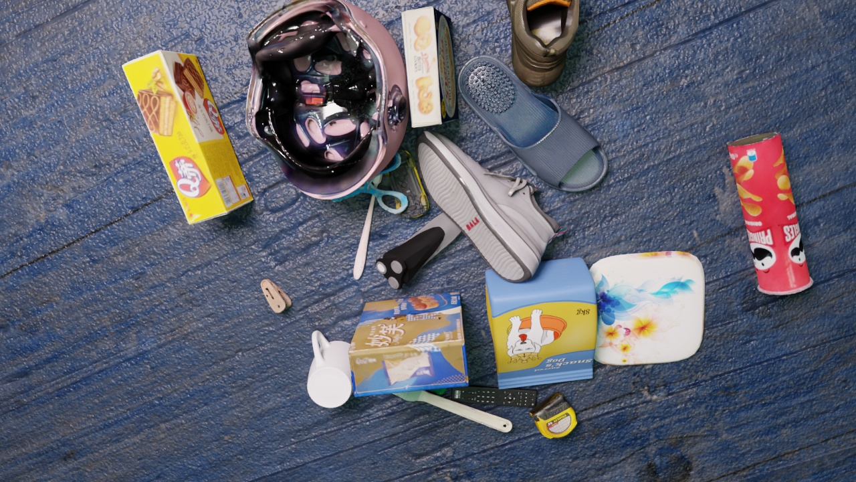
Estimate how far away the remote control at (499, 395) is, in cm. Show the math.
Edges: (451, 394), (536, 399)
True size parallel to the image plane ≈ 14.1 cm
Apparent size = √((536 − 451)² + (399 − 394)²) = 85 px
Focal length ≈ 610 px
Distance from the camera = focal length × true size ÷ apparent size = 610 × 14.1 ÷ 85 = 101.2 cm
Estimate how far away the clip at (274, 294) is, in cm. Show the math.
Edges: (263, 279), (285, 310)
True size parallel to the image plane ≈ 5.9 cm
Apparent size = √((285 − 263)² + (310 − 279)²) = 38 px
Distance from the camera = focal length × true size ÷ apparent size = 610 × 5.9 ÷ 38 = 94.7 cm
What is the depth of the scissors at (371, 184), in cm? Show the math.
Edges: (334, 201), (399, 154)
True size parallel to the image plane ≈ 12.0 cm
Apparent size = √((399 − 334)² + (201 − 154)²) = 80 px
Distance from the camera = focal length × true size ÷ apparent size = 610 × 12.0 ÷ 80 = 91.5 cm
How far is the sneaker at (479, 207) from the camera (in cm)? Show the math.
Edges: (422, 132), (538, 265)
True size parallel to the image plane ≈ 25.9 cm
Apparent size = √((538 − 422)² + (265 − 132)²) = 176 px
Distance from the camera = focal length × true size ÷ apparent size = 610 × 25.9 ÷ 176 = 89.8 cm
